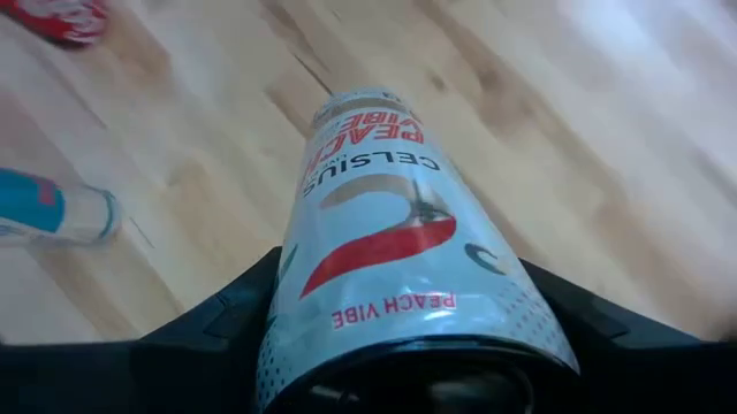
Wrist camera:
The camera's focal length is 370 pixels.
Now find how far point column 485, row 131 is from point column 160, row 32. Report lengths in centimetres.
32.1 centimeters.

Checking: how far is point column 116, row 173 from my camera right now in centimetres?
34.1 centimeters.

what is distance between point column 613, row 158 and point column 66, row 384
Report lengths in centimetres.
39.3 centimeters.

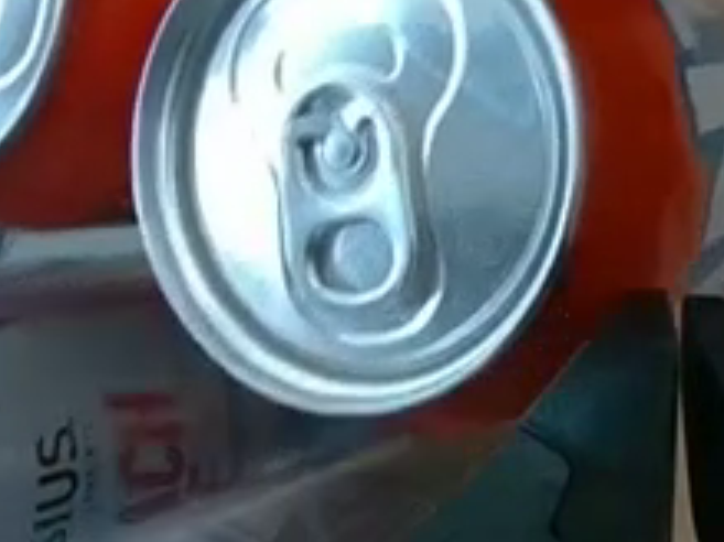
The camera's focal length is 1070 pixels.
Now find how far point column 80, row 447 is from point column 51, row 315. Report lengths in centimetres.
2.2 centimeters.

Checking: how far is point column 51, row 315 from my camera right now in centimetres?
18.1 centimeters.

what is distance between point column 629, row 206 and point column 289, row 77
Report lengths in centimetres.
3.8 centimeters.

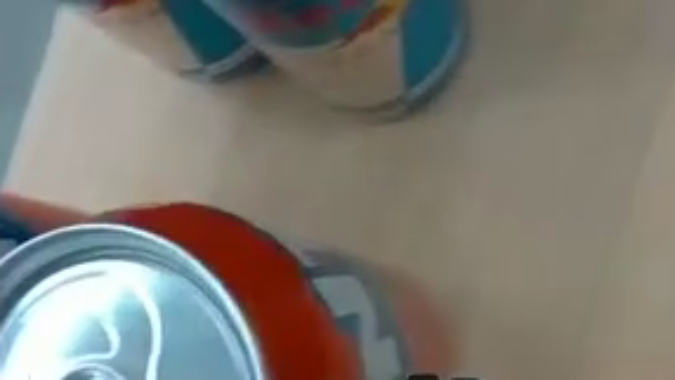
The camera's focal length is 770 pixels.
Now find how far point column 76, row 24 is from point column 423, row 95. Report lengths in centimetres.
12.5 centimeters.

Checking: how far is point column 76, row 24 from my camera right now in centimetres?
26.5 centimeters.

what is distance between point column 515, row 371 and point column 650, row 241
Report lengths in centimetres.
16.0 centimeters.

